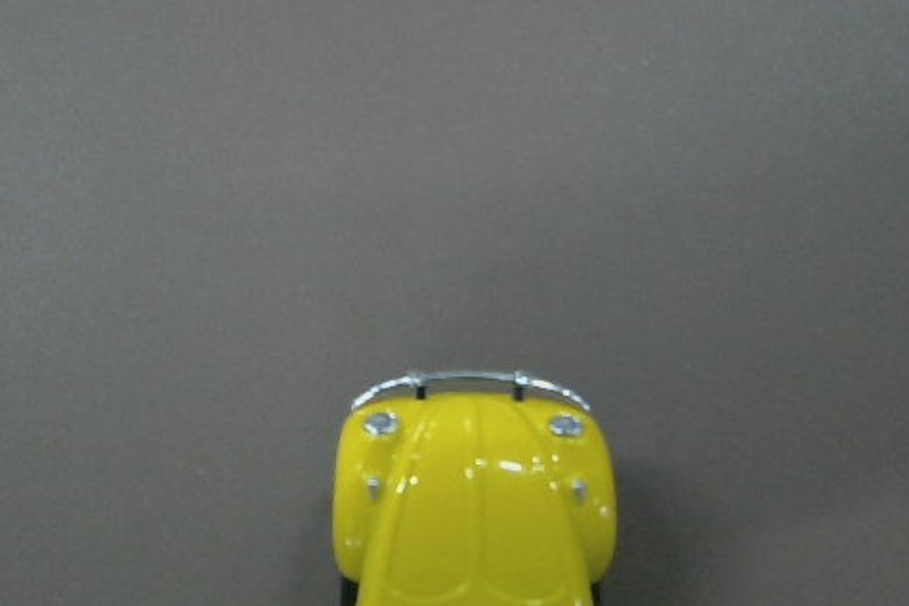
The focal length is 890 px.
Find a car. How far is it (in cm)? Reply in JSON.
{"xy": [472, 517], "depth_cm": 13.1}
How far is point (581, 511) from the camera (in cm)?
14.1
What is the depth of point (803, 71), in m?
0.225
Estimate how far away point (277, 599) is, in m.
0.186
